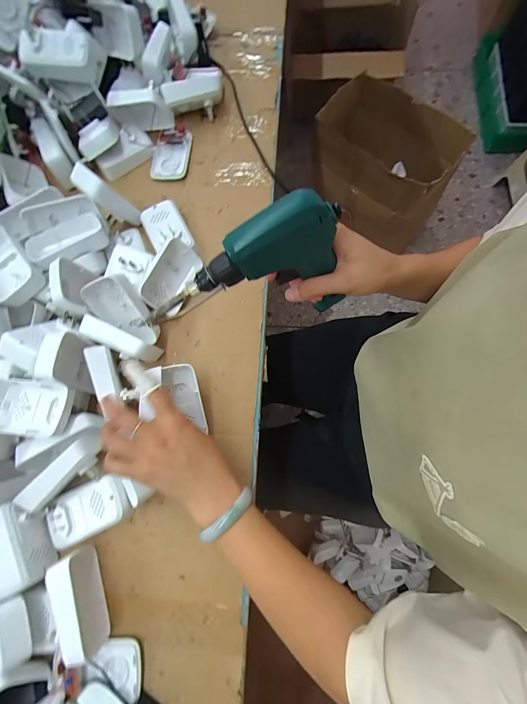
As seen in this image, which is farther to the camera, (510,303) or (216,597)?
(216,597)

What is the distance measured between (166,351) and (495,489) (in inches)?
14.51

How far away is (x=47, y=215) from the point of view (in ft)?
1.37

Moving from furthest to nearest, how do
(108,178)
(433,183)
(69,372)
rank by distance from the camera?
(433,183) → (108,178) → (69,372)

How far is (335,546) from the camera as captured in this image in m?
0.89

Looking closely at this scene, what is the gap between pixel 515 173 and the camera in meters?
1.16

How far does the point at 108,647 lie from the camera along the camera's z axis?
0.32 meters

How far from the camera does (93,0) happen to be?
0.46 meters

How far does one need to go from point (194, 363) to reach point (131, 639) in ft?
1.02

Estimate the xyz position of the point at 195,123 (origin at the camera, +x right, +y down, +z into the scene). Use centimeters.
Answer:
(-10.9, -37.0, 49.8)

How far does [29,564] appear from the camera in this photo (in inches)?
12.31

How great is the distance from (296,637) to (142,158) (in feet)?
2.08

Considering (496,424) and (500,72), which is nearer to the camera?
(496,424)

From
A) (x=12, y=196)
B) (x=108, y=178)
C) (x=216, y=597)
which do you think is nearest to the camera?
(x=216, y=597)

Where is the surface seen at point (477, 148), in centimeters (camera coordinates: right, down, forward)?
(93.6, -88.5, 130.6)

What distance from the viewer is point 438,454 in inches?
9.03

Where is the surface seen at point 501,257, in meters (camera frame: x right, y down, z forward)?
(0.187, -0.074, 0.232)

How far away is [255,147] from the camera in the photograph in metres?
0.48

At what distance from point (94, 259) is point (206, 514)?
34.2 cm

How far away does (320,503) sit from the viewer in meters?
0.54

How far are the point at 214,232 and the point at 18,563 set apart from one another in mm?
457

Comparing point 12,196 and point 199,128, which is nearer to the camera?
point 12,196

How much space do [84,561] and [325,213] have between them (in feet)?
1.43
